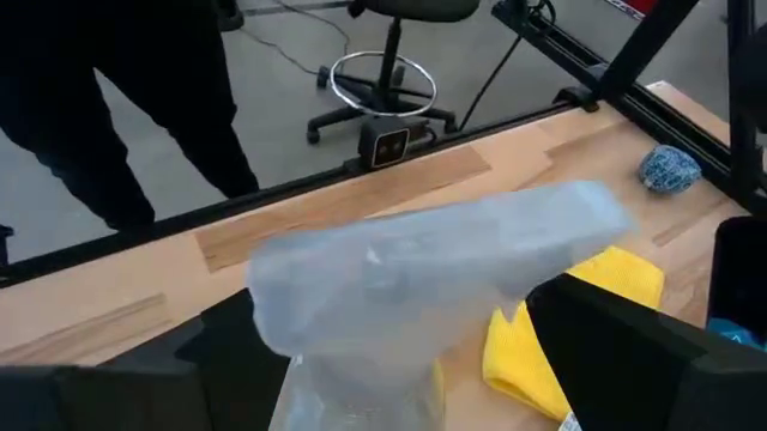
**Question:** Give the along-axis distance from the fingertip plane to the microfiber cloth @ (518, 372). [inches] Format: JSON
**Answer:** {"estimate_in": 6.1}

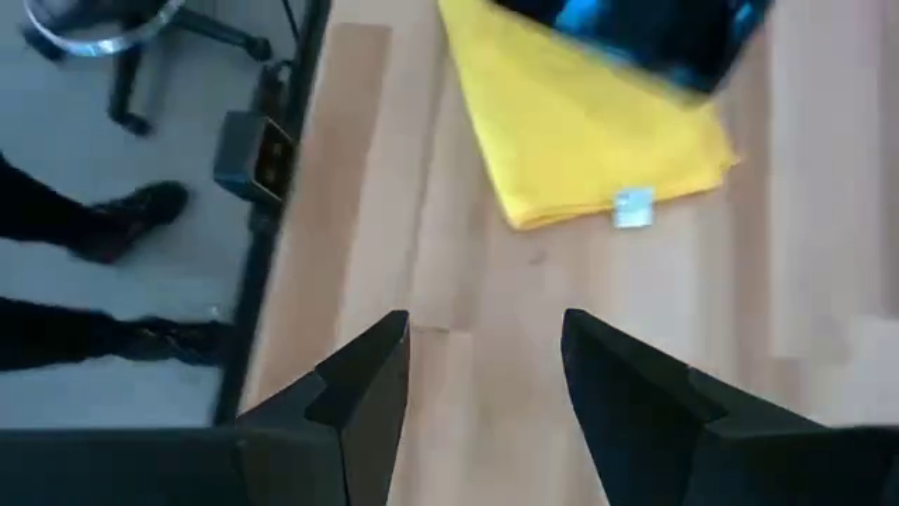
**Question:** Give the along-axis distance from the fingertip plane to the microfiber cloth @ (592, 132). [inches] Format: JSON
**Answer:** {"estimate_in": 8.6}

